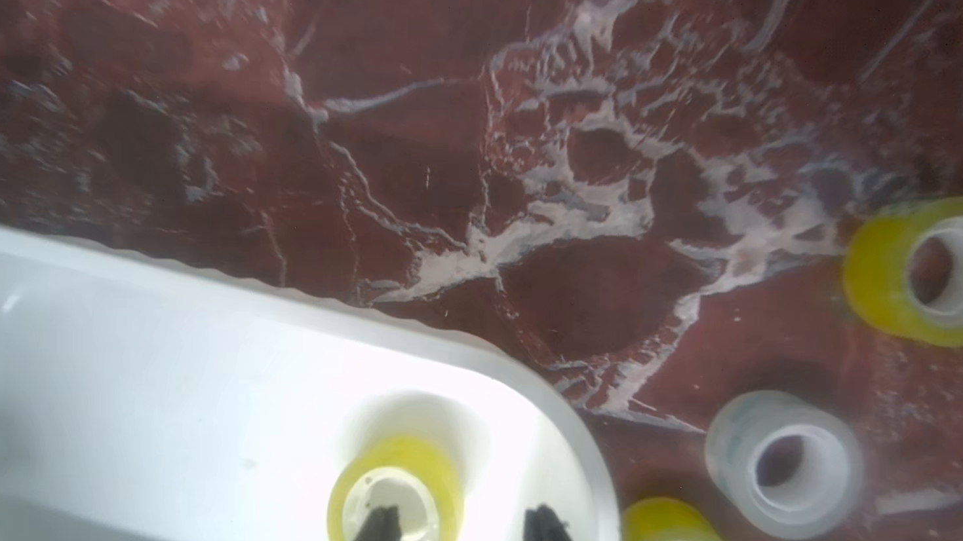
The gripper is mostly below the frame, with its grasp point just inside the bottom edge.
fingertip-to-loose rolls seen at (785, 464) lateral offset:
13 centimeters right
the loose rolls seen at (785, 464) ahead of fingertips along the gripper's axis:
7 centimeters
